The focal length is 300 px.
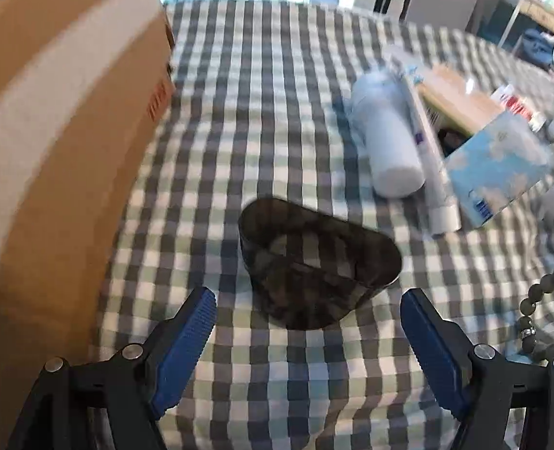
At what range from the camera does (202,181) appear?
18.1 centimetres

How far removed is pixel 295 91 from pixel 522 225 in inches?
8.14

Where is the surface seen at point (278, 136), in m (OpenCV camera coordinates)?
(0.001, -0.060, 0.196)

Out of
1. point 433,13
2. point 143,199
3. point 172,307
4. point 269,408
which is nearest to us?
point 269,408

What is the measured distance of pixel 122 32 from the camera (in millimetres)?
107

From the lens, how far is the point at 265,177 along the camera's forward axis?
0.183 metres

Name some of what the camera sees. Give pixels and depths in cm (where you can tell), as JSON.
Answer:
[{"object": "dark plastic bag", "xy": [317, 264]}, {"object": "checkered bed", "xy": [270, 75], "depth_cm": 22.2}]

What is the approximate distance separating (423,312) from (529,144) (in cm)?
14.1

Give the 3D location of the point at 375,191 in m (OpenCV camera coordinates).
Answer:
(0.061, -0.021, 0.177)

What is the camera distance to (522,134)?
134 millimetres

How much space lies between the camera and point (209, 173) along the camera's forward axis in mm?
184

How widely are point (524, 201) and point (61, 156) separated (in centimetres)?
29.6

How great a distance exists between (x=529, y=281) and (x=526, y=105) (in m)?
0.193

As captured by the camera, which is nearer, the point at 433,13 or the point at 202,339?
the point at 202,339

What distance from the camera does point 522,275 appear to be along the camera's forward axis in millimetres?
154

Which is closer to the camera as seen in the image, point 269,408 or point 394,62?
point 269,408

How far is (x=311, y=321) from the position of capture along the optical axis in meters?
0.137

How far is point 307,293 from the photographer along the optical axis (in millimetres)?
121
